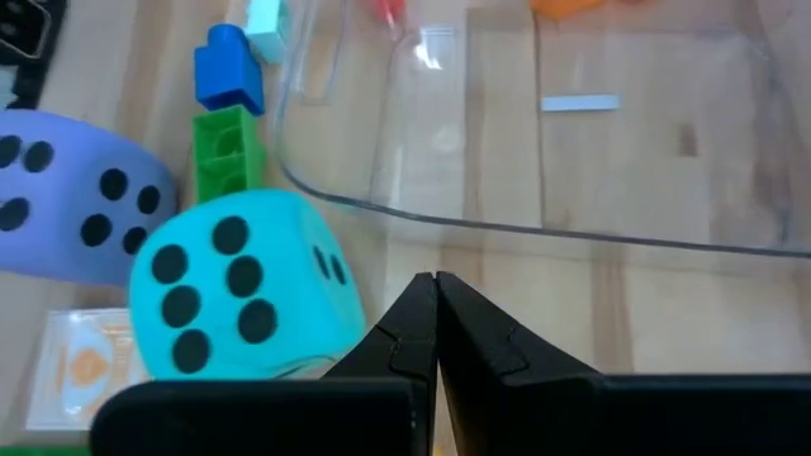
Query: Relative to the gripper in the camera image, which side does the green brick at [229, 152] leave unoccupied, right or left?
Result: Right
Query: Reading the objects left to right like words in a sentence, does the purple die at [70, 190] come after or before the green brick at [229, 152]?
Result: Before
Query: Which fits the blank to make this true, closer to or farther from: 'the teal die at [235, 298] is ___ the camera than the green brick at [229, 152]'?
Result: Closer to
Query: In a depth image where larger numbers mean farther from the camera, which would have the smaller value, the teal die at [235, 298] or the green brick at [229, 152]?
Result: The teal die
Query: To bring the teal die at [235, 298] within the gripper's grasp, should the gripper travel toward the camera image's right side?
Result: No
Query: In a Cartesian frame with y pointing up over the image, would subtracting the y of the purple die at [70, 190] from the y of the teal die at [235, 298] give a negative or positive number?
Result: Negative
